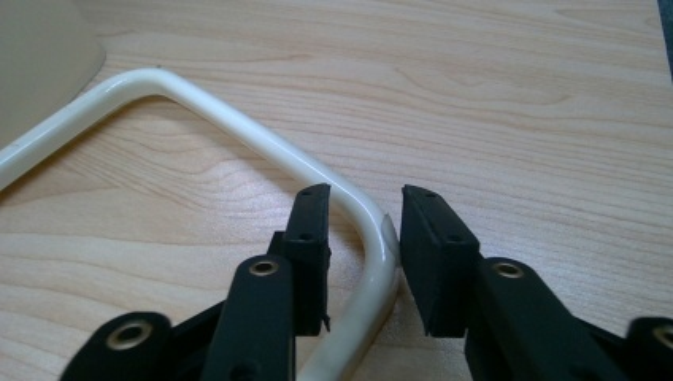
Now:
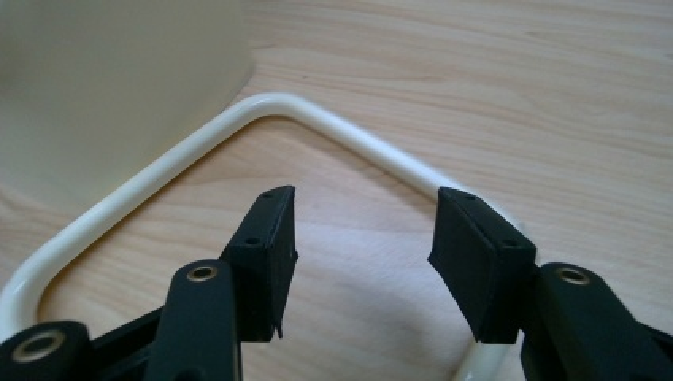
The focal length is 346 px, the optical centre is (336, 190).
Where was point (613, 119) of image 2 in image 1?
[489, 90]
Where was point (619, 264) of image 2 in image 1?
hidden
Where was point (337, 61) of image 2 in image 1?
[198, 44]
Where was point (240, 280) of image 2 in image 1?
on the gripper
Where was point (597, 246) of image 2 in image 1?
hidden
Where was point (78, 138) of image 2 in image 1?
out of view
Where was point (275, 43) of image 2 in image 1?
[133, 28]
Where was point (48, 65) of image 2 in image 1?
out of view
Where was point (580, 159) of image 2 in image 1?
[446, 140]
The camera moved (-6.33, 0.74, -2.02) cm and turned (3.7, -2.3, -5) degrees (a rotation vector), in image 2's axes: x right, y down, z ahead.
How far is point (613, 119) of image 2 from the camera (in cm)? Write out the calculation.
In image 1: (489, 90)
Lens distortion: small
Corrected for the turn = (489, 90) rotated by (-3.7, 2.3, 5) degrees = (511, 126)
Disparity in x = 511 − 613 = -102 px
Pixels from centre = 511 − 336 = 175 px
Depth = (focal length × move right − pixels from centre × move ahead) / disparity = (346 × (-6.33) − 175 × (-2.02)) / (-102) = (-2190.18 − (-353.5)) / (-102) = -1836.68 / (-102) = 18.0 cm
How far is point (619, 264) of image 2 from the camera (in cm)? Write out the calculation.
In image 1: hidden, so can't triangulate
Depth ≈ 13.5 cm
